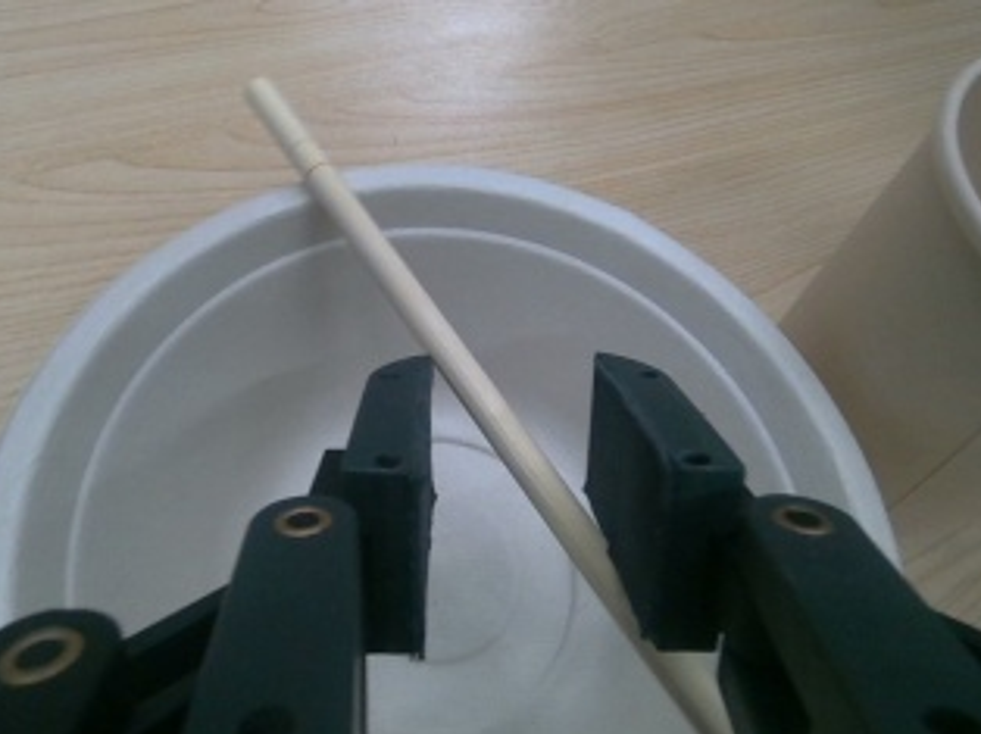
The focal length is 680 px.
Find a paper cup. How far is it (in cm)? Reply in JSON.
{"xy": [941, 323], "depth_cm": 10.0}
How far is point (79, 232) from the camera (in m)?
0.169
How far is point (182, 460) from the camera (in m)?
0.121
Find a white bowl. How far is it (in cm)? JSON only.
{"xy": [192, 395], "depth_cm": 11.9}
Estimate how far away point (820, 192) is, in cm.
21.9
